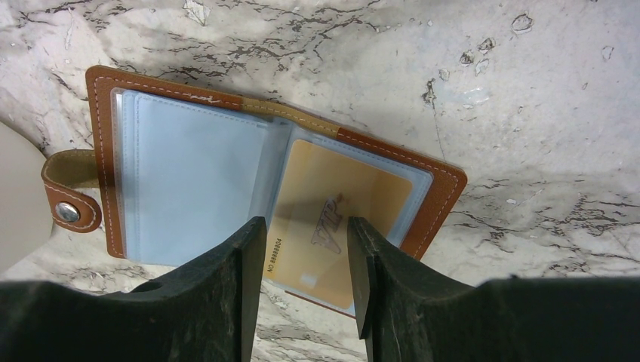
From the gripper's fingertips, what is the position of the pale yellow card, in millimetres? Axes: x right, y up, z backward.
Answer:
(12, 16, 2)
Report the vector from the camera to the wallet as three numbers in millimetres, with axes x right, y up, z backward.
Answer:
(-50, 11, -144)
